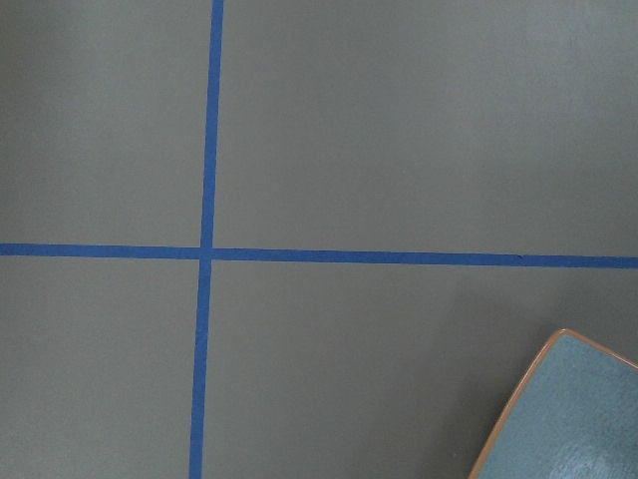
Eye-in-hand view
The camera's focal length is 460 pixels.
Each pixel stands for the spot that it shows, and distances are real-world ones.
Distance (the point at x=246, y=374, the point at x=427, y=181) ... 22.4cm.
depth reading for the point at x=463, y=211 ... 40.2cm.
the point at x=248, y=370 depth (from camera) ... 38.0cm.
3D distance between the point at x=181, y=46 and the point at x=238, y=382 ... 29.5cm.
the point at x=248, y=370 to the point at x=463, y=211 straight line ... 22.7cm.
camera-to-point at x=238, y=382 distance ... 37.9cm.
